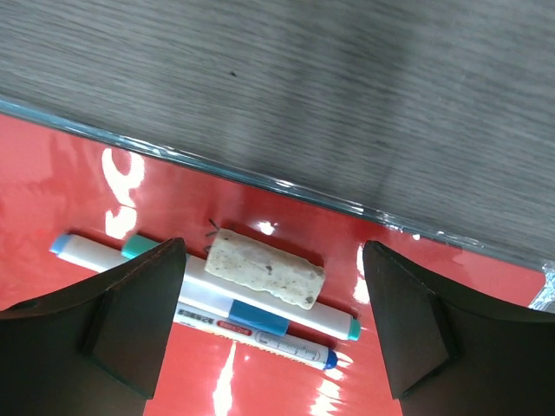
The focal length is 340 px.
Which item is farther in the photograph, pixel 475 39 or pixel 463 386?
pixel 475 39

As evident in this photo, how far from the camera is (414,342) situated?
9.5cm

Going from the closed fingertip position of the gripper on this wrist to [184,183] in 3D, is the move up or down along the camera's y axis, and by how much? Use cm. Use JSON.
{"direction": "up", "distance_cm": 2.9}

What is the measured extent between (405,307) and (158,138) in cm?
12.2

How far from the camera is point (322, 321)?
0.538ft

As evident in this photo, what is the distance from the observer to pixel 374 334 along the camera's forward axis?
6.99 inches

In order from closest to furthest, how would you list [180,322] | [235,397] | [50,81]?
1. [50,81]
2. [180,322]
3. [235,397]

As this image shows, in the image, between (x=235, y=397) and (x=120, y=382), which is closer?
(x=120, y=382)

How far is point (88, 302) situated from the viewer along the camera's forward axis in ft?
0.26

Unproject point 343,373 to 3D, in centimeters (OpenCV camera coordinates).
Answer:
(3.7, 9.4, 19.1)

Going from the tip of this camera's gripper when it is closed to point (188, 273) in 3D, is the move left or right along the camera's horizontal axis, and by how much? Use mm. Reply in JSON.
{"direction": "left", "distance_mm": 40}

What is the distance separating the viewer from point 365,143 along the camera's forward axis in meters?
0.14

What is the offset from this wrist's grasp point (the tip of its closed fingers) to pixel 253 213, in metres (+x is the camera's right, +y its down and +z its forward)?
(-0.009, -0.015, 0.009)

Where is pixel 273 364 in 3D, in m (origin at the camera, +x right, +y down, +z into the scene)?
(-0.003, 0.090, 0.194)

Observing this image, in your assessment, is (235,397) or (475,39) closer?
(475,39)

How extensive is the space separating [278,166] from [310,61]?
0.151 feet

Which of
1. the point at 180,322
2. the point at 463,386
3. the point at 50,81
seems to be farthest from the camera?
the point at 180,322

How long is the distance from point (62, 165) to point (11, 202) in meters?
0.04

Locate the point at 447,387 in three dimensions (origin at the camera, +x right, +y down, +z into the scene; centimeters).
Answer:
(3.9, 4.1, 7.7)

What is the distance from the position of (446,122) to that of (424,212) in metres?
0.04

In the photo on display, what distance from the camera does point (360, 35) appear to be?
12.1 cm

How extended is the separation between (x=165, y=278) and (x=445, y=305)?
9.3cm

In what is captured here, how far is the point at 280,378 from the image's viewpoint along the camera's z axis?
0.20m

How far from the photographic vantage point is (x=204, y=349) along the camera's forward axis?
0.20m

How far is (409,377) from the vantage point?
3.87 inches

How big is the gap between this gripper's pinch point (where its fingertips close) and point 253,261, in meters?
0.01

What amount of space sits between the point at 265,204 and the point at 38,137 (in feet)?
0.35
